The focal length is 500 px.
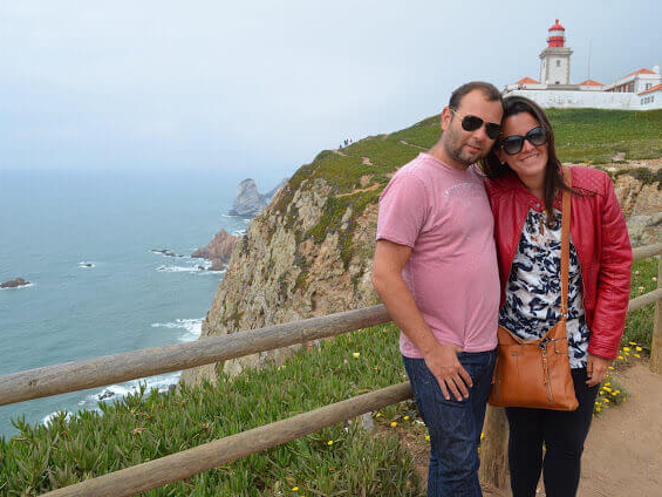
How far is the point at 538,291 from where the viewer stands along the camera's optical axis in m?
2.43

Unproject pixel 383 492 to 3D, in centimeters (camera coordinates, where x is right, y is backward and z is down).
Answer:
(34, -321, 156)

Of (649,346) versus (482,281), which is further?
(649,346)

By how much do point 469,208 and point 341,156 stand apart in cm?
3107

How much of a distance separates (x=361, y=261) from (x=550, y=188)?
14.9 m

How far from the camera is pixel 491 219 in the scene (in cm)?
235

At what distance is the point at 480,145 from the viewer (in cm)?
224

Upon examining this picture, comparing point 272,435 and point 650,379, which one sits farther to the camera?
point 650,379

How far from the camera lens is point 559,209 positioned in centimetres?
242

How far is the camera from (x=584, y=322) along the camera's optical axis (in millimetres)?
2520

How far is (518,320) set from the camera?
2.46 m

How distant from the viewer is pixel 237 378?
207 inches

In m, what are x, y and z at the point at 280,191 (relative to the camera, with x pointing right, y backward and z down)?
(-3.09, -30.63, -3.49)

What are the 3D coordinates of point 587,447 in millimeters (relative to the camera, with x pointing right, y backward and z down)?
(2152, -4243, 1666)

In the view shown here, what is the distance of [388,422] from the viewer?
4.48 meters

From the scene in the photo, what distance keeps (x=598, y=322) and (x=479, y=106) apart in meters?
1.21

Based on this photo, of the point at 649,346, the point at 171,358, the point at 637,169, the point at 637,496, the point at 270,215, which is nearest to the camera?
the point at 171,358

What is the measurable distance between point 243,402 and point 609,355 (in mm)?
3060

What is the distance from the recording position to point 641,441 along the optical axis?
4.38m

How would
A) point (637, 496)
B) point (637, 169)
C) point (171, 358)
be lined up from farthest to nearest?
point (637, 169), point (637, 496), point (171, 358)

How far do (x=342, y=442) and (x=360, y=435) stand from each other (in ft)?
0.49

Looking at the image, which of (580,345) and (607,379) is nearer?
(580,345)

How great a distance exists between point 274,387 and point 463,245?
3.02m
